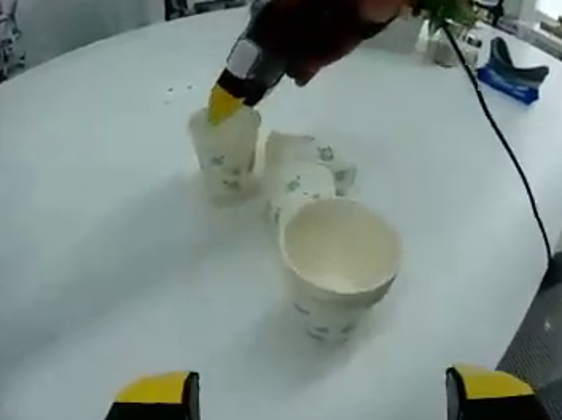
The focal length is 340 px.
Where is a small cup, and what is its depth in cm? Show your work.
Pixel: (338, 248)
Edges: (294, 306), (375, 213)
Size in the image = √((375 - 294)² + (306 - 213)²) = 123 px
Real size ≈ 7.8 cm
Depth = focal length × real size / size in the image = 340 × 7.8 / 123 = 21.6 cm
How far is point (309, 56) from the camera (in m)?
0.262
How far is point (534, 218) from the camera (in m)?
0.386
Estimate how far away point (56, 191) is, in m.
0.332
